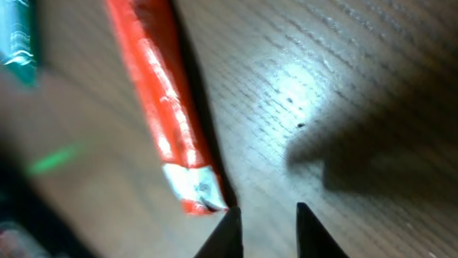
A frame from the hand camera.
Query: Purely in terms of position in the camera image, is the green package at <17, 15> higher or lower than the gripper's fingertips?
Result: higher
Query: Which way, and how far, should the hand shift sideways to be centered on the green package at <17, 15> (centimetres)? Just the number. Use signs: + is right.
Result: -12.5
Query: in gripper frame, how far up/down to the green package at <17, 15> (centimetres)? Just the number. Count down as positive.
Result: -6.7
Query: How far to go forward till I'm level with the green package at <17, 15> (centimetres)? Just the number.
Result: 7.5
